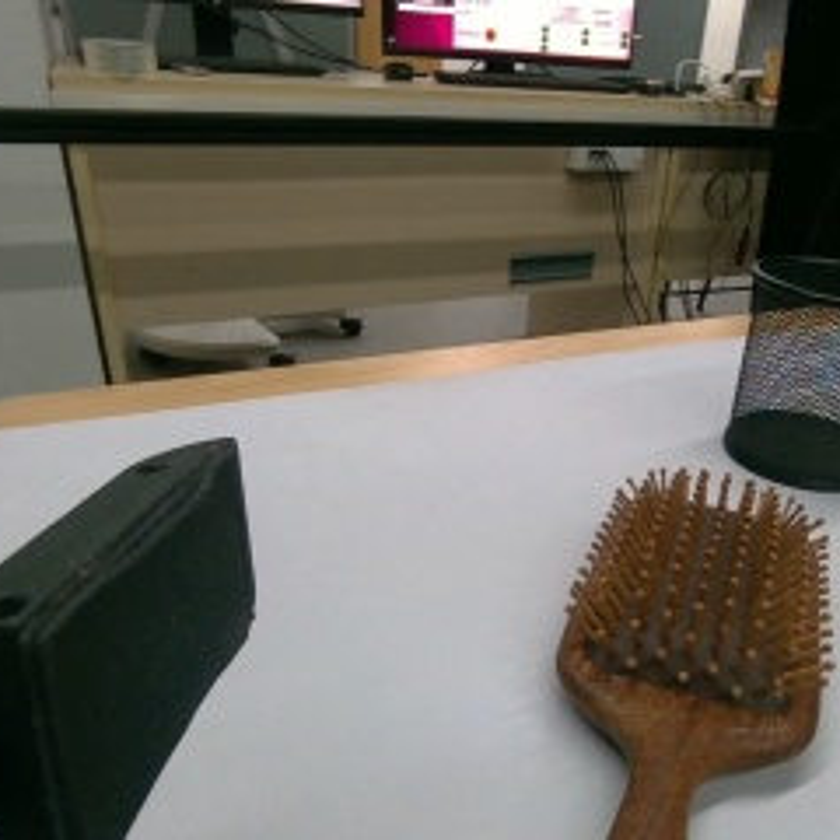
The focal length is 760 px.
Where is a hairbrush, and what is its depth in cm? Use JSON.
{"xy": [694, 666], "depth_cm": 23.2}
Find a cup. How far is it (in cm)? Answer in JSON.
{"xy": [834, 341], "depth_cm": 34.8}
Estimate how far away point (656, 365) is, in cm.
52.4
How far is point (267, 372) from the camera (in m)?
0.52
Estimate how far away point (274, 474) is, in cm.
36.0
